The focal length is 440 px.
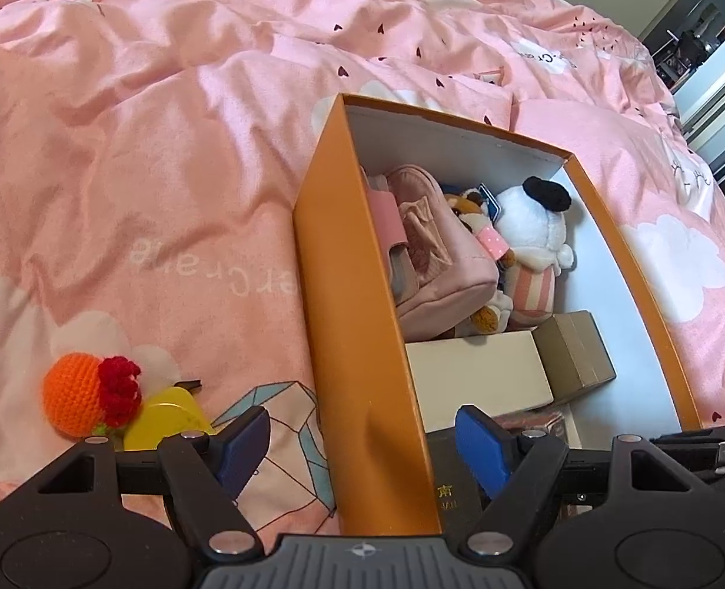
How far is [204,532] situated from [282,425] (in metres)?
0.188

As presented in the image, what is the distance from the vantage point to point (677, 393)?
239 mm

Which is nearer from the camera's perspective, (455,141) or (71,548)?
(71,548)

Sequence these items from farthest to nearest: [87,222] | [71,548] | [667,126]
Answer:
[667,126] > [87,222] > [71,548]

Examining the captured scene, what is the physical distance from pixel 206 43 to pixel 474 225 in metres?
0.296

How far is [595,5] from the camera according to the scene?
5.234 ft

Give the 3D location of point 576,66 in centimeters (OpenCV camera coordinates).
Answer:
(42.3, -45.6, 71.6)

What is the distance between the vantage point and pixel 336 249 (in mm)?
241

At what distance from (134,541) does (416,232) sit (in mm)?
245

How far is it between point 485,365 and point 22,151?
13.15 inches

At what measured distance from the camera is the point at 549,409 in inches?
12.35

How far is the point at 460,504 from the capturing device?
8.93 inches

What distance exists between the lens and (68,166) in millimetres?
229

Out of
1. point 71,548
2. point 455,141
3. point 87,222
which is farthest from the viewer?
point 455,141

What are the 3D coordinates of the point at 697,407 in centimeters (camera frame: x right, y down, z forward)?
(28.2, 9.2, 28.2)

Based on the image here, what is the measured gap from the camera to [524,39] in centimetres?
71.2

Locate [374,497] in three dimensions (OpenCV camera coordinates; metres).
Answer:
(0.006, 0.094, 0.189)

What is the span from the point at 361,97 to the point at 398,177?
67 mm

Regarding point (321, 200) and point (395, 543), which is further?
point (321, 200)

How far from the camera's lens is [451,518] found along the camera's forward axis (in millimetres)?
220

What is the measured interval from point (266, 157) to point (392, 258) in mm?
127

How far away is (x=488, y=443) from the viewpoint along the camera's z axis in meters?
0.108

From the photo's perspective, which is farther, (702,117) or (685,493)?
(702,117)
